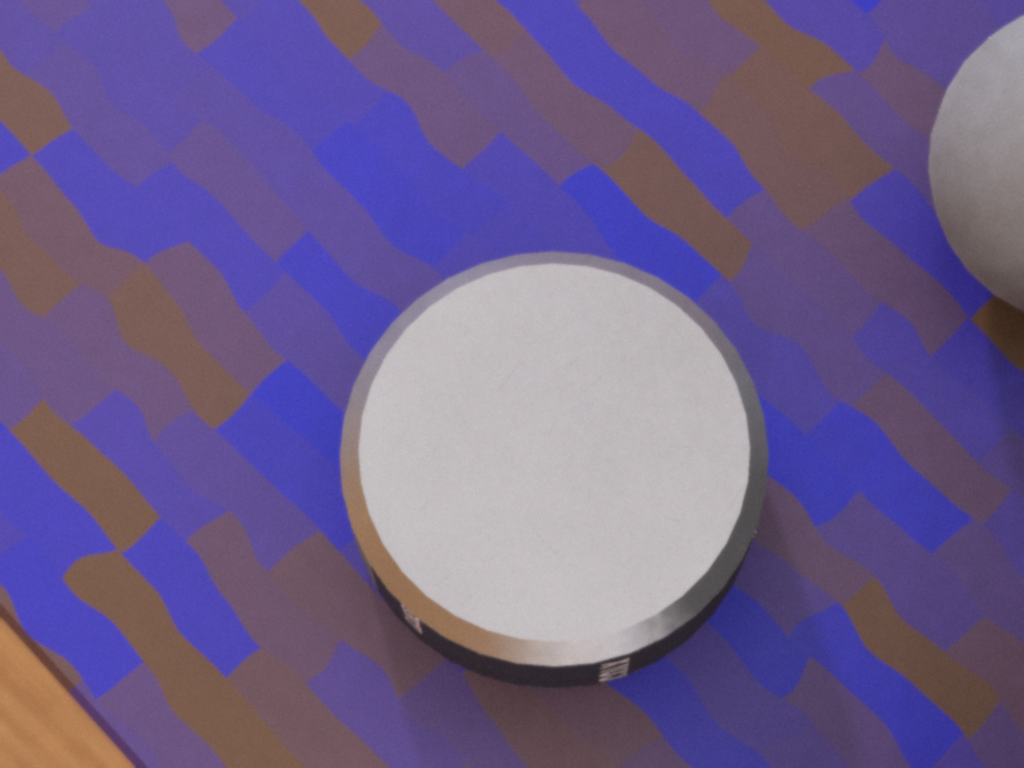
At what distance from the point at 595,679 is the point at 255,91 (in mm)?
153

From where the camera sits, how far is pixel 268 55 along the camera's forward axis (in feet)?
1.784

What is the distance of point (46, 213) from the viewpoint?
1.751ft

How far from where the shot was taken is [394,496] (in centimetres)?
47.9

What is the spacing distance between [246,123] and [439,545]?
11.8 cm

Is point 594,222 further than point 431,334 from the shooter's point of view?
Yes

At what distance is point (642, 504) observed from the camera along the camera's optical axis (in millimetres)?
478

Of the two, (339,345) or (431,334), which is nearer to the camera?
(431,334)

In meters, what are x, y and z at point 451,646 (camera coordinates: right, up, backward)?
(-0.012, -0.052, -0.481)

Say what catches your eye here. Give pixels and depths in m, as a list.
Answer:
- can (554, 468): 0.480 m

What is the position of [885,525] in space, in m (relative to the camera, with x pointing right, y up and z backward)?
(0.078, -0.030, -0.512)

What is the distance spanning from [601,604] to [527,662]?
18mm

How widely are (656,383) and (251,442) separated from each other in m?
0.091

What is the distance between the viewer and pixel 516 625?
1.546ft

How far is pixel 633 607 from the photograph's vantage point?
1.549 ft

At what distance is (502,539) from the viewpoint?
1.562ft

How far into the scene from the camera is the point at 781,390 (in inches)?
20.49
